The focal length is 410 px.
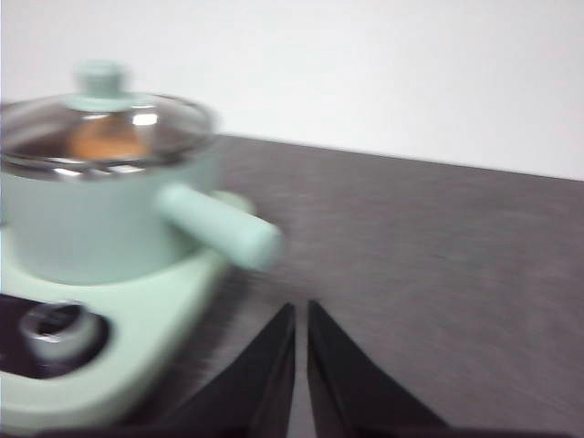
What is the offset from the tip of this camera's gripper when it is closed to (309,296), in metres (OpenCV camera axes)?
(0.008, 0.041, 0.248)

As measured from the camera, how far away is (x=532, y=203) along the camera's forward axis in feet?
1.896

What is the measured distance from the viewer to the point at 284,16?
626 millimetres

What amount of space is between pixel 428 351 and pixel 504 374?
56 mm

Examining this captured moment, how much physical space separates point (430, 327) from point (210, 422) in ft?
1.029

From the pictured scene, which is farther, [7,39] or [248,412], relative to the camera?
[7,39]

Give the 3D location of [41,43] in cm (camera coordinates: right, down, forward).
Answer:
(-44.7, -30.2, 71.3)

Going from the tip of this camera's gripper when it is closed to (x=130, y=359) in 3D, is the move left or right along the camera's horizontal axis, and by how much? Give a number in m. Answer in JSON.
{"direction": "left", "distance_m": 0.095}

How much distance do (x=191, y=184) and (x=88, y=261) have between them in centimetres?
8.3

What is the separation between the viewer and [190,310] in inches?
10.92

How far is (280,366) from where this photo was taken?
8.8 centimetres

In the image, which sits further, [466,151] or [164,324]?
[466,151]

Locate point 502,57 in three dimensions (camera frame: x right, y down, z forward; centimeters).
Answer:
(29.4, -23.3, 59.9)

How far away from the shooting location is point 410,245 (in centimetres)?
46.1

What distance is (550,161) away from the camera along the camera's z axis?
655mm

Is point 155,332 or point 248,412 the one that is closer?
point 248,412

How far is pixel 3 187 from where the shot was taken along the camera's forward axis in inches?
10.15

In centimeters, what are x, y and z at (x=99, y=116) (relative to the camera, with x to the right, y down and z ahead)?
(-13.2, -6.7, 27.4)

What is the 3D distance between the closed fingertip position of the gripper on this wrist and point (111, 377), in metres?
0.149

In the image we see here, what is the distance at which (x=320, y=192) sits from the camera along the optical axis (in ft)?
1.837

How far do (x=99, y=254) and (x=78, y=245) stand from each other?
1.4cm

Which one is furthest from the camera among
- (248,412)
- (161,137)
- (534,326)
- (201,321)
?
(534,326)

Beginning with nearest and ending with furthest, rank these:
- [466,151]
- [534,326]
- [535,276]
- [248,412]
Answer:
[248,412], [534,326], [535,276], [466,151]

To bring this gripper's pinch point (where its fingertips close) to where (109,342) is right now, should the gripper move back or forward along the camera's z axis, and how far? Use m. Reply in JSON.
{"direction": "forward", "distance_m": 0.115}

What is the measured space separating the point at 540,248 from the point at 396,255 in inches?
6.95

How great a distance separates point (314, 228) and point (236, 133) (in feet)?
1.070

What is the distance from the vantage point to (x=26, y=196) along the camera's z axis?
25.1cm
